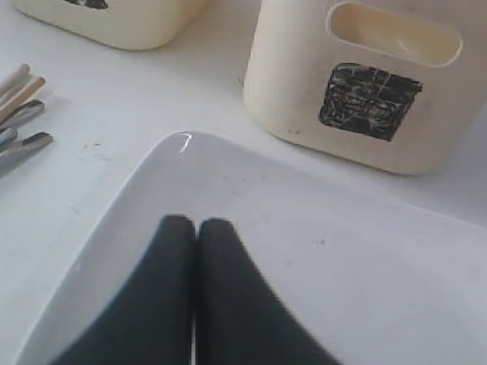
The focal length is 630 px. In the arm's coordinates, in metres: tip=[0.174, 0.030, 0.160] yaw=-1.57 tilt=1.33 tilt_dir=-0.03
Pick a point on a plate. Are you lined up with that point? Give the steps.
Plate: pixel (405, 298)
Spot straight below the gripper: below the picture
Offset right in the picture ≈ 0.146 m
Offset up in the picture ≈ 0.148 m
Picture right, in the arm's axes = (cos(yaw), sin(yaw)) = (cos(-1.57), sin(-1.57)) = (0.001, -1.000)
Picture up, in the arm's axes = (-sin(yaw), cos(yaw)) = (1.000, 0.001)
Move = offset right × picture right + offset up × picture up = 0.146 × (0.001, -1.000) + 0.148 × (1.000, 0.001) = (0.148, -0.146) m
Target = tip + move = (0.174, 0.030) + (0.148, -0.146) = (0.322, -0.116) m
Distance to move = √(0.148² + (-0.146)²) = 0.208 m
Lined up (within 0.02 m)? 0.208 ≥ 0.02, so no
